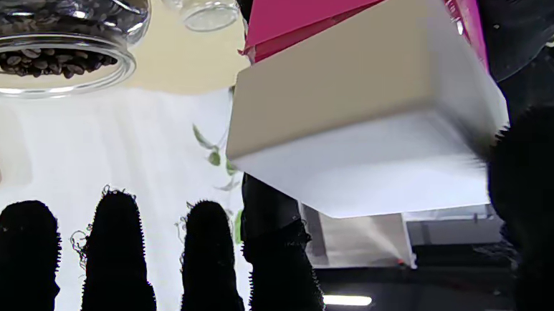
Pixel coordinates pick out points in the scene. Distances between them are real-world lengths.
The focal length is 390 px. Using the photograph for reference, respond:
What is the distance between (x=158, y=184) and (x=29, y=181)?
0.29 meters

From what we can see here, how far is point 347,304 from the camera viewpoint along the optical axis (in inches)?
165.21

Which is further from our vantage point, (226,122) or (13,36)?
(226,122)

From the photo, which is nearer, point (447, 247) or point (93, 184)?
point (93, 184)

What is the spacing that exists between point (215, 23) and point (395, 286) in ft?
13.73

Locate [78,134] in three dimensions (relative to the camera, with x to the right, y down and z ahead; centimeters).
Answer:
(-33.1, -3.5, 61.0)

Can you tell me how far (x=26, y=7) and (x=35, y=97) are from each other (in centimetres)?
8.3

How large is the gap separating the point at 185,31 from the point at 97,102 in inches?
9.95

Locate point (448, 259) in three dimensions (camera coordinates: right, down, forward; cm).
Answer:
(163.0, 101.5, 414.0)

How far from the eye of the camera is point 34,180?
1.689ft

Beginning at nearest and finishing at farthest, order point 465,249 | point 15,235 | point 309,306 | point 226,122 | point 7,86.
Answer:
1. point 15,235
2. point 309,306
3. point 7,86
4. point 226,122
5. point 465,249

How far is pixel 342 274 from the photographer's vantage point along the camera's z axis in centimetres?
427.3

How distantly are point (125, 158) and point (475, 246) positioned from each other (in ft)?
13.57

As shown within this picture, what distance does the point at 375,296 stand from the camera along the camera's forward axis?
415.6 cm

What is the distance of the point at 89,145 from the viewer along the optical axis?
627 mm

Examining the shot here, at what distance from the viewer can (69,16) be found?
162 millimetres

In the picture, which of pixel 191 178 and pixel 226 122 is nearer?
pixel 191 178

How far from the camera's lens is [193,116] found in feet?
3.15

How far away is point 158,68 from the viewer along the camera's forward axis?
26.65 inches

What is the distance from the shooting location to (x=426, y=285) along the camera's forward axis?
4.08m

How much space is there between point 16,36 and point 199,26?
272 millimetres

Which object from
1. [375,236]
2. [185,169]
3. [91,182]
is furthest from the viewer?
[375,236]

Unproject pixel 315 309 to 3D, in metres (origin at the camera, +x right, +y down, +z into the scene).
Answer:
(0.010, 0.044, 0.116)
